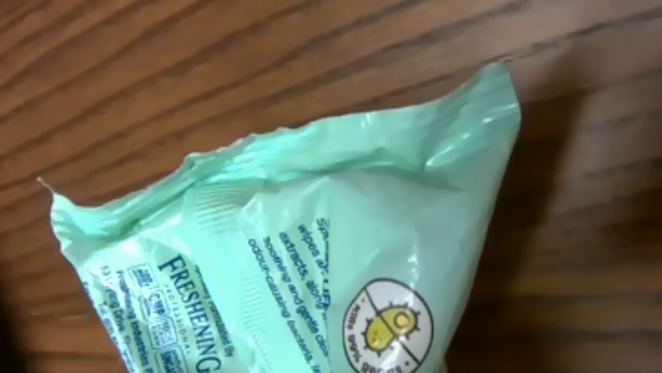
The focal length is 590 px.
### what is distance between the spot at <423, 265> and the packet at pixel <305, 281>
0.032 m

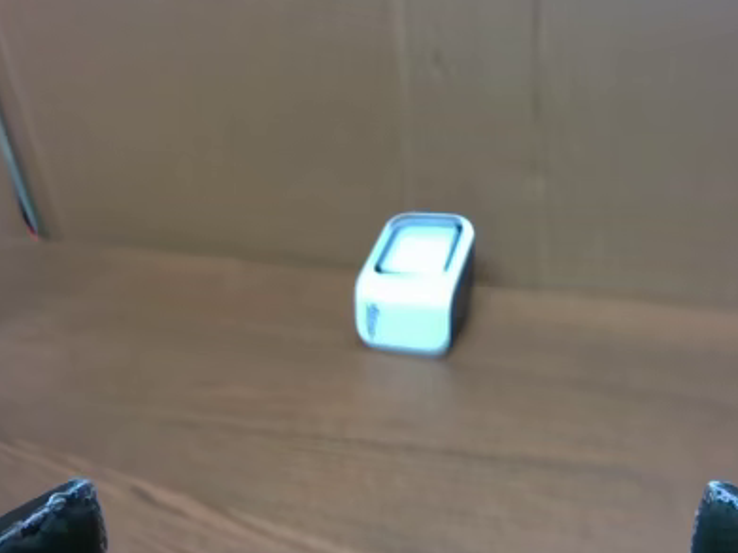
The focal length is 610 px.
### what is distance between the spot at <654, 435> and the scanner at pixel <416, 284>
0.224 m

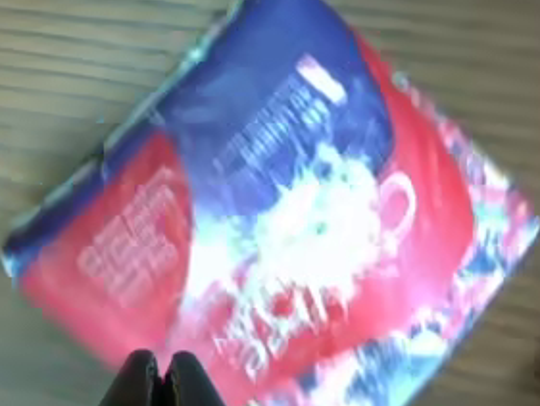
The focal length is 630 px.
### what is distance between the spot at <85, 47> and the red-and-blue packet at pixel <291, 229>
0.111 m

